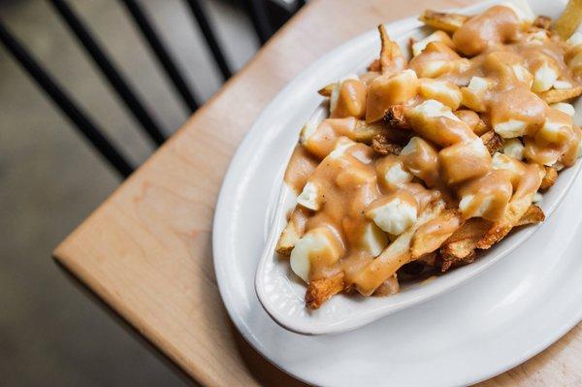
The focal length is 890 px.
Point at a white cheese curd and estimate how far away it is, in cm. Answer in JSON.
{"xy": [312, 247], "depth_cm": 48.2}
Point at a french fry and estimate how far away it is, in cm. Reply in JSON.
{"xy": [473, 235], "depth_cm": 48.1}
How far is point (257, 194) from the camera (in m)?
0.595
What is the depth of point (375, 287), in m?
0.477
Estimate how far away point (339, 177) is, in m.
0.496
